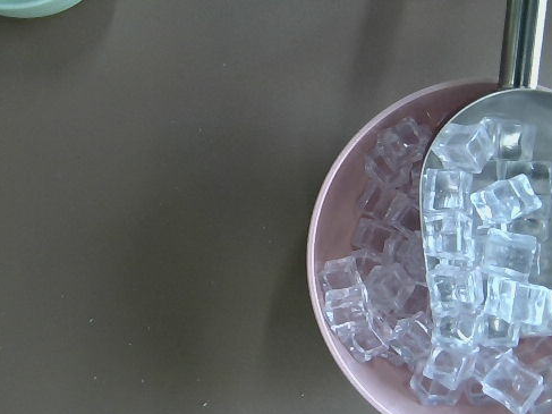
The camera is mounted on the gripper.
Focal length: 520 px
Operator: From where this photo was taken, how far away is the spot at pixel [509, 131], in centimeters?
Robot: 29.1cm
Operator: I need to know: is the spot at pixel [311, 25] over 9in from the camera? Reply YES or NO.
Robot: YES
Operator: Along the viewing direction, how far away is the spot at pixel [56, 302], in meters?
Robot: 0.355m
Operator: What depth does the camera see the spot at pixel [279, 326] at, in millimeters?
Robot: 367mm
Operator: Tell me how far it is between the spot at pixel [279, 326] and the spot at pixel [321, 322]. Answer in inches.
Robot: 3.9in
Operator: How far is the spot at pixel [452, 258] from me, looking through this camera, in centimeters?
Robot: 28.9cm
